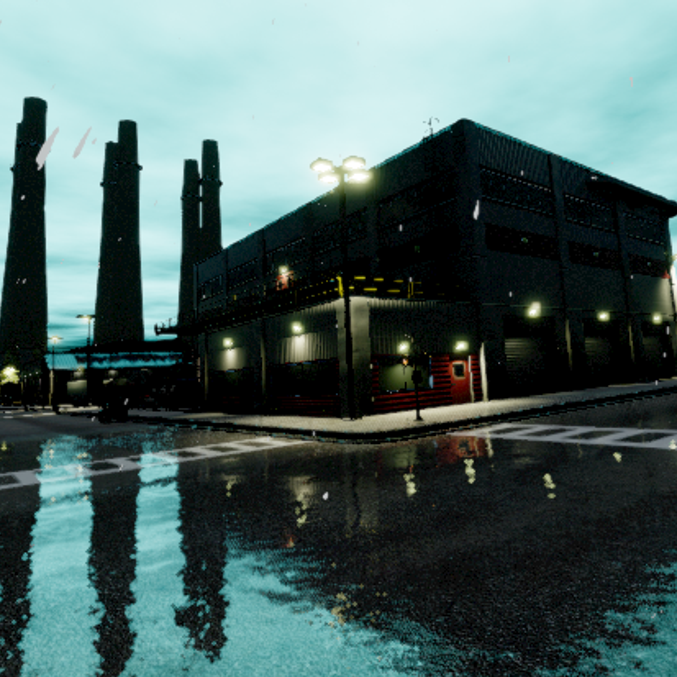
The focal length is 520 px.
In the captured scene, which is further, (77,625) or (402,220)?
(402,220)

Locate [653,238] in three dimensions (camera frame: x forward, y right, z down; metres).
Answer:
(38.83, 25.49, -8.05)

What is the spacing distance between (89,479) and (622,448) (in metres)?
11.8

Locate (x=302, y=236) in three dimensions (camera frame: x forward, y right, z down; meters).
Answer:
(41.17, -2.56, -8.04)

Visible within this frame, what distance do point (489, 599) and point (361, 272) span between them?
30.9 m

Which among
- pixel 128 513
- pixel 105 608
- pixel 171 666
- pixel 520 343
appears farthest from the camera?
pixel 520 343

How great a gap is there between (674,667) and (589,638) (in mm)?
569

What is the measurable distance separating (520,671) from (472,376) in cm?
2276

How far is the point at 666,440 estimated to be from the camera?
11417mm

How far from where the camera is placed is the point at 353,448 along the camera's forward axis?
14.4m

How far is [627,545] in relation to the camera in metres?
5.28

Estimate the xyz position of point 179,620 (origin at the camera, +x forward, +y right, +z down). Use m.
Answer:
(4.77, -1.26, 2.31)

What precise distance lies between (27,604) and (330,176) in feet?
60.4

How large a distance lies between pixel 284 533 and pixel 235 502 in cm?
231

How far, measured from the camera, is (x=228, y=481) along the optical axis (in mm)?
11102

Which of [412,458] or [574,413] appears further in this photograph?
[574,413]

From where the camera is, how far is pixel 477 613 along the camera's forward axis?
13.8 feet

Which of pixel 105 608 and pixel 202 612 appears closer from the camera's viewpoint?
pixel 202 612

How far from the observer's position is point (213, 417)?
2863 centimetres

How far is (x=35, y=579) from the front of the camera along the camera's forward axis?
6245mm

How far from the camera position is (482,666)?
348 cm

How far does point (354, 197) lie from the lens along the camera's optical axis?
35300 mm

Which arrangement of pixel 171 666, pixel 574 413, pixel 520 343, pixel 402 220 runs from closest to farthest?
pixel 171 666 → pixel 574 413 → pixel 520 343 → pixel 402 220
